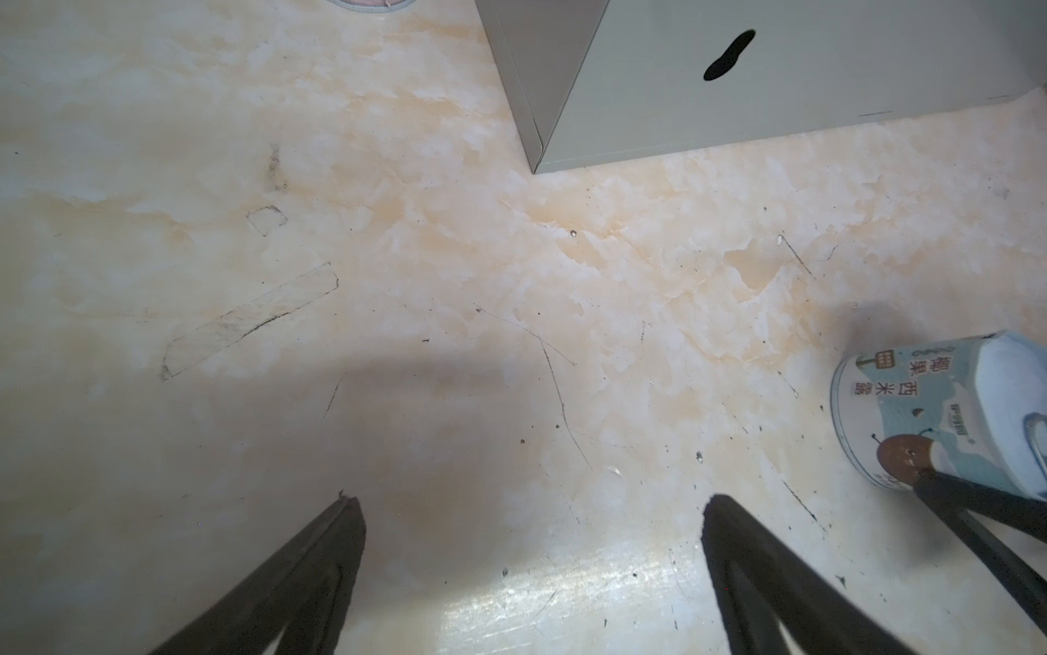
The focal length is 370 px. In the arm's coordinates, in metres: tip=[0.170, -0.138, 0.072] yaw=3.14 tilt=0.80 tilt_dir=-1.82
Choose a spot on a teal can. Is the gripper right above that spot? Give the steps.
Teal can: pixel (943, 405)
Going straight down, the gripper lands at: (488, 488)
Offset right in the image ≈ 0.210 m
Offset up in the image ≈ 0.030 m
Image right, in the arm's axes = (cos(yaw), sin(yaw)) = (cos(3.14), sin(3.14)) = (-1.000, 0.002)
Image up, in the arm's axes = (-sin(yaw), cos(yaw)) = (-0.002, -1.000)
Move = offset right × image right + offset up × image up = 0.210 × (-1.000, 0.002) + 0.030 × (-0.002, -1.000) = (-0.210, -0.030) m
Goal = tip + move = (0.170, -0.138) + (-0.210, -0.030) = (-0.040, -0.168) m
Distance to move = √((-0.210)² + (-0.030)²) = 0.212 m
Lined up (within 0.02 m)? 0.212 ≥ 0.02, so no
